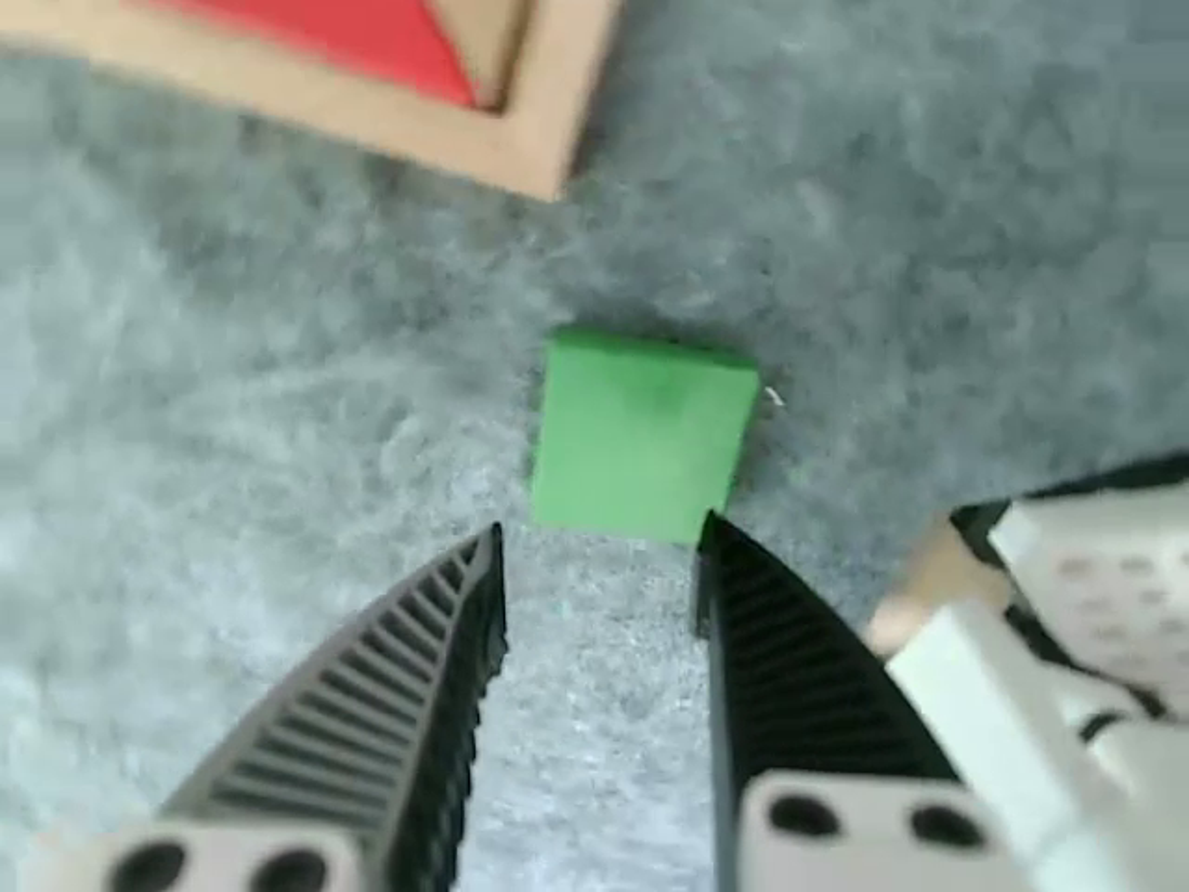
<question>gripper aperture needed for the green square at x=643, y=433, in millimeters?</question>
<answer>about 35 millimeters</answer>
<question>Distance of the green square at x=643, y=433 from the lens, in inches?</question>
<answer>about 6 inches</answer>
